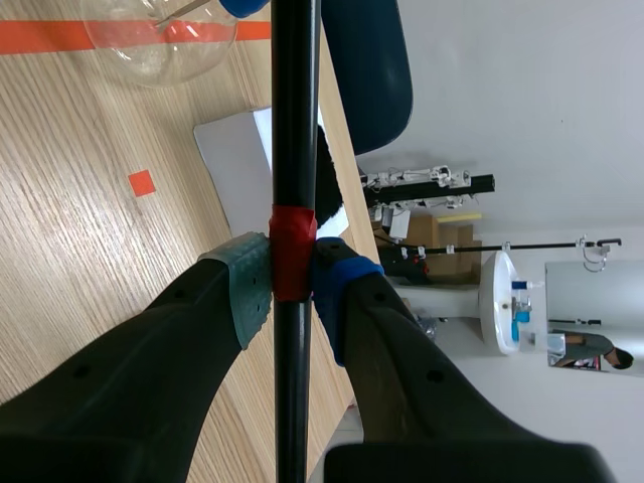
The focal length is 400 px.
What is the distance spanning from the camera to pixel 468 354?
2.559m

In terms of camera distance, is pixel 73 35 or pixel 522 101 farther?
pixel 522 101

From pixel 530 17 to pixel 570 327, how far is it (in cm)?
192.3

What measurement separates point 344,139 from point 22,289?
49.2 centimetres

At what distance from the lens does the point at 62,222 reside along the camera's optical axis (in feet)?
0.906

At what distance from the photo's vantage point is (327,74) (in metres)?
0.604

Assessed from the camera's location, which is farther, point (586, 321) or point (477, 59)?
point (586, 321)

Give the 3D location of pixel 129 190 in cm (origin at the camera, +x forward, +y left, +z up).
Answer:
(32.0, 16.3, 4.0)

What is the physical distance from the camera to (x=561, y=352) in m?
2.377

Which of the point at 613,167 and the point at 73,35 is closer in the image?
the point at 73,35

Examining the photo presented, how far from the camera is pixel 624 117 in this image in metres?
1.555

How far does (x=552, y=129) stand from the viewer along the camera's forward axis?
5.541 feet

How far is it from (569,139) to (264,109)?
5.923ft

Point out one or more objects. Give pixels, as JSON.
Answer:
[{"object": "red band", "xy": [293, 255]}]

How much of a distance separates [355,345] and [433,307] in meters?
2.498

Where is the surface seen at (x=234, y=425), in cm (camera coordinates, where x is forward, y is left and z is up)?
(41.3, 9.9, -19.6)

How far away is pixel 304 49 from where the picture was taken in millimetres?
103

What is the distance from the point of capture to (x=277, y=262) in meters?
0.121
